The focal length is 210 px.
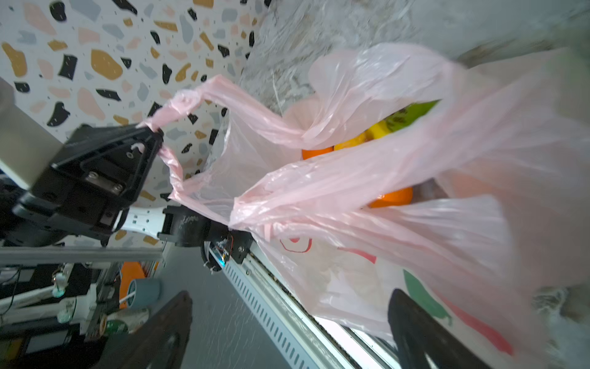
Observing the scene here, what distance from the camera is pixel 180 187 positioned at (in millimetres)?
189

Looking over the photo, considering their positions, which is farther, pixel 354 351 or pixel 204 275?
pixel 204 275

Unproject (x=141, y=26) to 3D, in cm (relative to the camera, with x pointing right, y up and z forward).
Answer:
(-39.2, 38.5, 54.4)

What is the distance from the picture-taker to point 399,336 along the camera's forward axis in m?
0.09

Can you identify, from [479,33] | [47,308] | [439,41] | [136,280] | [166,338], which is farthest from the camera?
[47,308]

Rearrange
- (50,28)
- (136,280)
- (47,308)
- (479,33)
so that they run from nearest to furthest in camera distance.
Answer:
(479,33), (50,28), (136,280), (47,308)

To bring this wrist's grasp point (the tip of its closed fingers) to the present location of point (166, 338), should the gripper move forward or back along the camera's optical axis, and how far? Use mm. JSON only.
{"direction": "back", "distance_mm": 19}

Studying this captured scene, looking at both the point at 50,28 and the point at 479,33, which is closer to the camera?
the point at 479,33

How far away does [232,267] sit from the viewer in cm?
49.0

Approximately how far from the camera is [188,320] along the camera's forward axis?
0.09 m

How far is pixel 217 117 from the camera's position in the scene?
29.22 inches

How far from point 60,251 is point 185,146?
417mm

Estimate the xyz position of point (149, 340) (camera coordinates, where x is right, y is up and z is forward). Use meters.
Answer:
(-0.046, -0.048, 0.067)

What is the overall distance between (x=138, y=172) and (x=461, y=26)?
1.508 ft

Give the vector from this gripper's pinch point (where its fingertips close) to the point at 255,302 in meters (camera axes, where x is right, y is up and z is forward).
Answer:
(-0.070, -0.178, 0.327)

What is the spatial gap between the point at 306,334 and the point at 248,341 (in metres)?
0.14

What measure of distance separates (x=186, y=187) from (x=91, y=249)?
2.207 ft

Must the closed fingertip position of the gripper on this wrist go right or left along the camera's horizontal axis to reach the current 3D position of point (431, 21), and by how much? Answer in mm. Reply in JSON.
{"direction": "right", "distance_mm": 229}

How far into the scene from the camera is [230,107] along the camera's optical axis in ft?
0.57

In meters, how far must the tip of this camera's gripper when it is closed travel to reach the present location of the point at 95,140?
0.20

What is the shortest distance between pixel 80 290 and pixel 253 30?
4.526ft

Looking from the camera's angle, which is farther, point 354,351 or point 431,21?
point 431,21

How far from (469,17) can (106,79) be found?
77.3cm

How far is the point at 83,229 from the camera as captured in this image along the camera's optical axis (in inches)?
7.33

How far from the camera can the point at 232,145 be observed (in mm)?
216

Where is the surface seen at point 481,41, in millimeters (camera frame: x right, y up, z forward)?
(262, 182, 283)

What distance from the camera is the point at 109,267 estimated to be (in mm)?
1026
